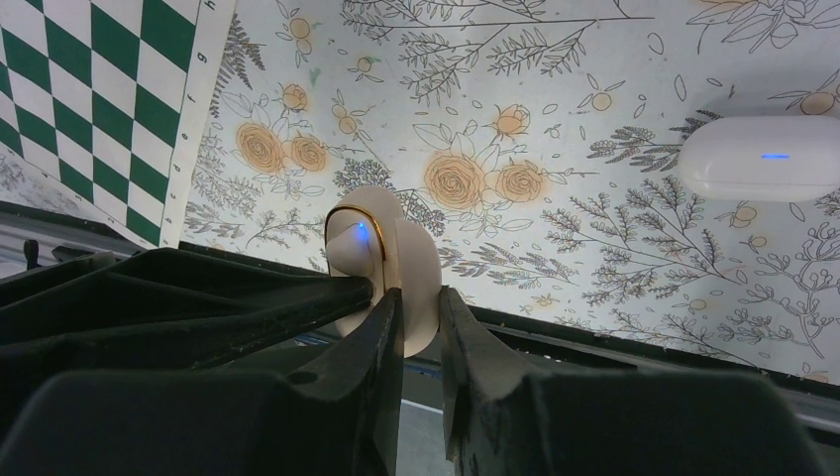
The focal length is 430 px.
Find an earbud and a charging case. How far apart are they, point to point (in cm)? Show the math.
Earbud: pixel (348, 252), depth ≈ 14.4 cm
Charging case: pixel (765, 158), depth ≈ 18.6 cm
Gap across the image ≈ 18.0 cm
Depth gap = 18.6 − 14.4 = 4.2 cm
Total distance = √(gap across the image² + depth gap²) = √(18.0² + 4.2²) = 18.5 cm
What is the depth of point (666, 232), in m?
0.248
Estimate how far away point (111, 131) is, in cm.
35.3
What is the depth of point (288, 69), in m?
0.265
